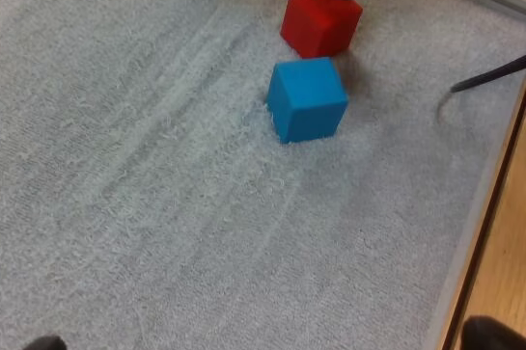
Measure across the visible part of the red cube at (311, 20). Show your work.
Real size ≈ 5.4 cm
Edge pixels: (286, 10), (352, 38)
Size in the image = √((352 - 286)² + (38 - 10)²) = 72 px
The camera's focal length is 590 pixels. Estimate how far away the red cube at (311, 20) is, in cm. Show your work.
Distance = focal length × real size / size in the image = 590 × 5.4 / 72 = 44.2 cm
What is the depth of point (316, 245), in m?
0.360
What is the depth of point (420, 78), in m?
0.439
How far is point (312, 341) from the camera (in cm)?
32.8
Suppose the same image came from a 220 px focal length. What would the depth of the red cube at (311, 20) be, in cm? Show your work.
Distance = focal length × real size / size in the image = 220 × 5.4 / 72 = 16.5 cm
